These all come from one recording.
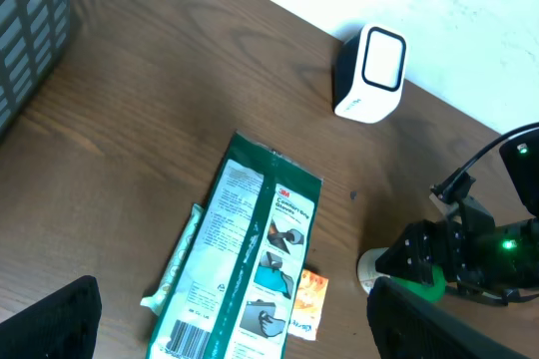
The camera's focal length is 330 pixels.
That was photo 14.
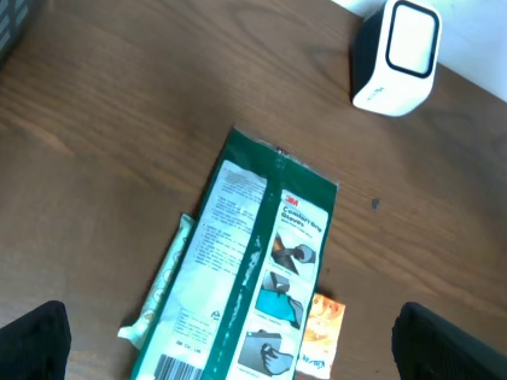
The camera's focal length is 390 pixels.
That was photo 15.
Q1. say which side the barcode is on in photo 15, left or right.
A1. left

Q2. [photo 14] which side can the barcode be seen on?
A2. left

